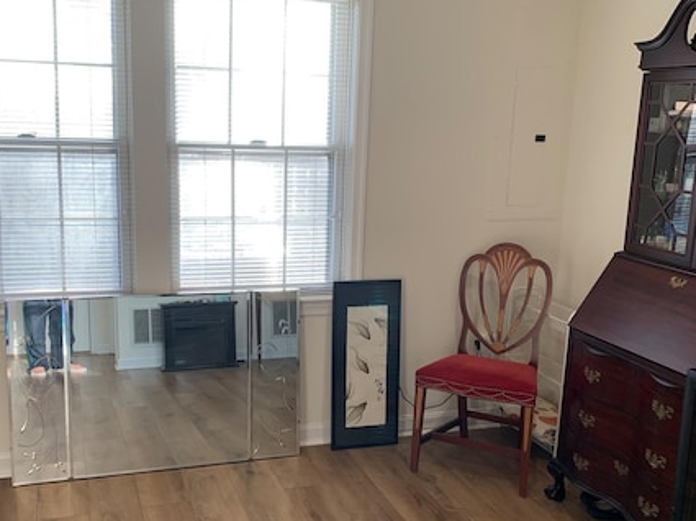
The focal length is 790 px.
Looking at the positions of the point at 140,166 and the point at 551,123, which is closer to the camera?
the point at 140,166

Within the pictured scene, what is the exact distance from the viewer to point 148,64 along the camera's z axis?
337 centimetres

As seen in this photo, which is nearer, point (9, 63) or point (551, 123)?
point (9, 63)

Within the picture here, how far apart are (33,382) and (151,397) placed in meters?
0.51

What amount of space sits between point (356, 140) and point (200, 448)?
1.61 m

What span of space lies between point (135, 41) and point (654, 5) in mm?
2245

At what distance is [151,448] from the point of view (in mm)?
3546

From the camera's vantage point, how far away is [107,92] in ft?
11.1

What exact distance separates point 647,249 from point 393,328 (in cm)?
126

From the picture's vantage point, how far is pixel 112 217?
348cm

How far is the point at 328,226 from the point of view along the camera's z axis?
3850 mm

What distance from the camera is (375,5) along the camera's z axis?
12.0ft

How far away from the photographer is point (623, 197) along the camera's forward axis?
3.72m

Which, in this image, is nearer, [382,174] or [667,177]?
[667,177]

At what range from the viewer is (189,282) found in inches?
144

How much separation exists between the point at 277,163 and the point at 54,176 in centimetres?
98

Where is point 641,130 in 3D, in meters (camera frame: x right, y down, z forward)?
(1.16, -0.51, 3.21)

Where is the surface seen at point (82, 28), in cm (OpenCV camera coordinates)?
(-110, -96, 331)

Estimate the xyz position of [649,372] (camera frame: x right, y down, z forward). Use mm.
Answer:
(1076, 403, 2860)

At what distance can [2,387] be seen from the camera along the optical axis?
3.39 meters

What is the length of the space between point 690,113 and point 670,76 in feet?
0.57
